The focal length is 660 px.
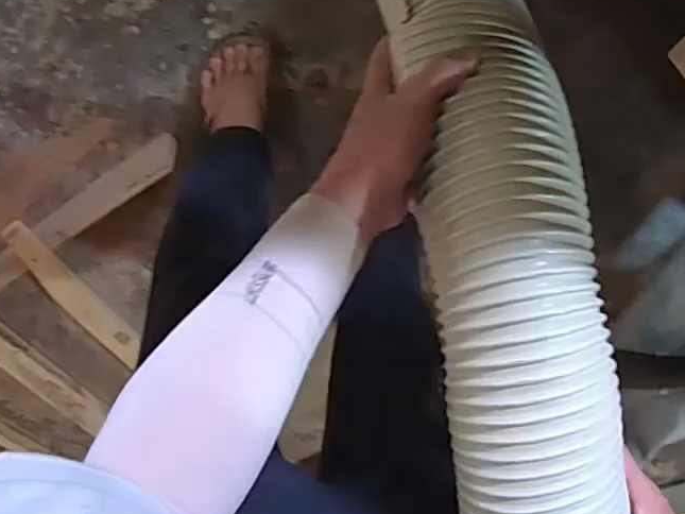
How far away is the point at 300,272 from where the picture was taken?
400 millimetres

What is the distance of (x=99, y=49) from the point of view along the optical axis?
102.5cm

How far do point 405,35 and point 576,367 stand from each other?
0.29 metres

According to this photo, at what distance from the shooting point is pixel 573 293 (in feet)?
1.40

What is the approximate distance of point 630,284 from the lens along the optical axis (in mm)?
1445

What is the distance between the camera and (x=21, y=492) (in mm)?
278

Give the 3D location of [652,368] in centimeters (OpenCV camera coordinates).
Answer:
(90.5, 31.9, 174.6)

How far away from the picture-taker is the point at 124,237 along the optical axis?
51.54 inches

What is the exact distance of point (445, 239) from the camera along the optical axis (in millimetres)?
433

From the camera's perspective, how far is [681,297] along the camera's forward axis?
148.9 centimetres

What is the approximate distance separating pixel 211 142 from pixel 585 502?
849 millimetres

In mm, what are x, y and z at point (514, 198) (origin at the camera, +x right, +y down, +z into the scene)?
(114, -40, 426)

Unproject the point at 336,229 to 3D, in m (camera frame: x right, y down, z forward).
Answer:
(-0.004, -0.017, 0.417)

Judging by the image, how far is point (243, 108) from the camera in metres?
1.05
